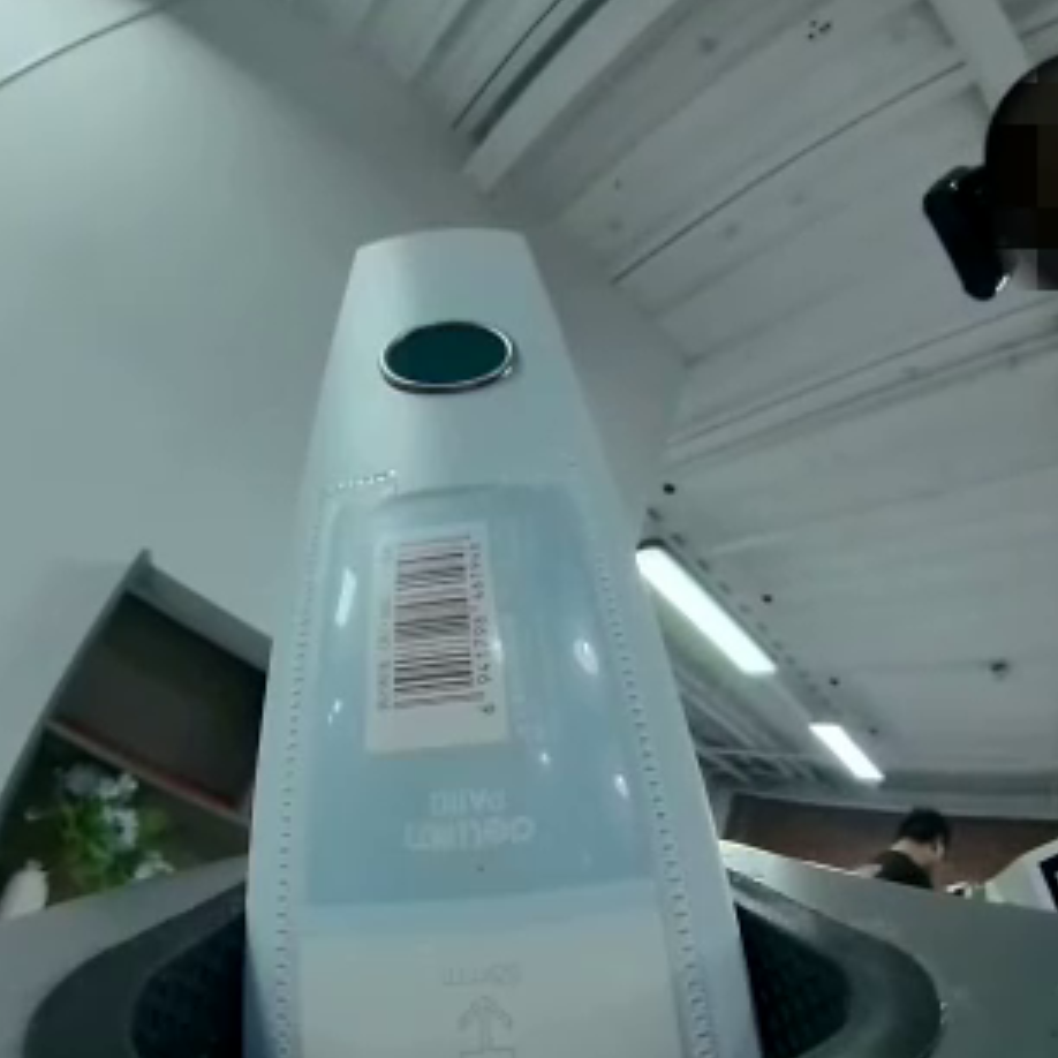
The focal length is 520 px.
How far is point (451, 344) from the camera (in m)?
0.124
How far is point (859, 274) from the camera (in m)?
1.218
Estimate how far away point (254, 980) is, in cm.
7.1
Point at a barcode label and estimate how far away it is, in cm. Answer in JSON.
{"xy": [437, 651], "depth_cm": 9.5}
